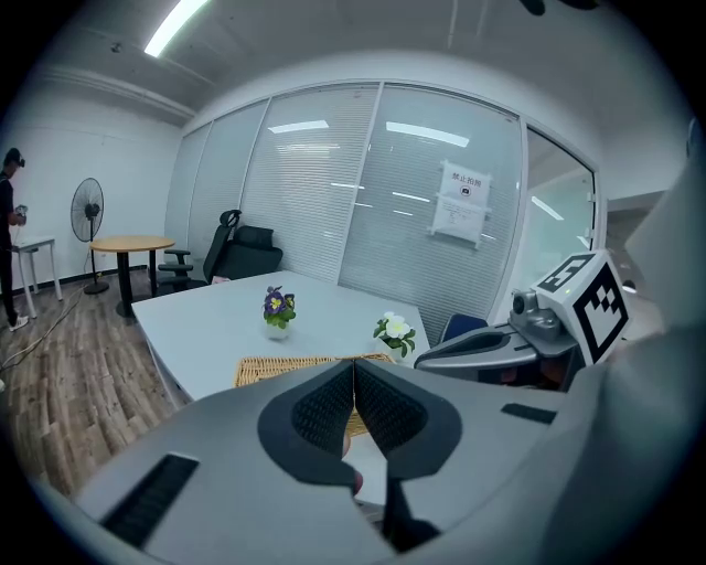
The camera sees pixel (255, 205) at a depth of 1275 mm.
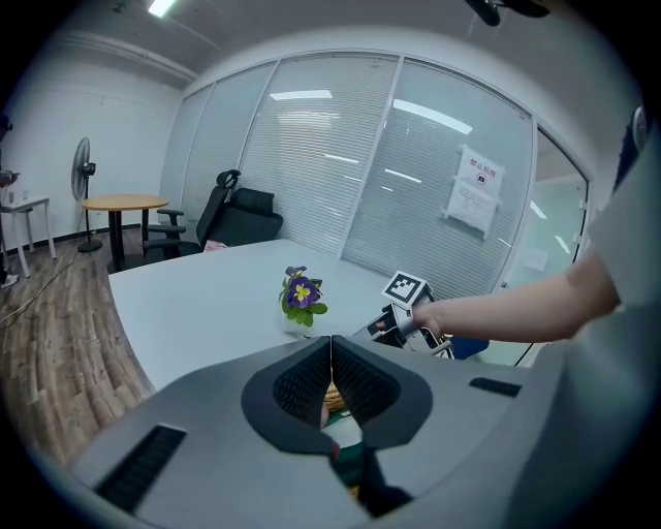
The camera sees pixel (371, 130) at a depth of 807 mm.
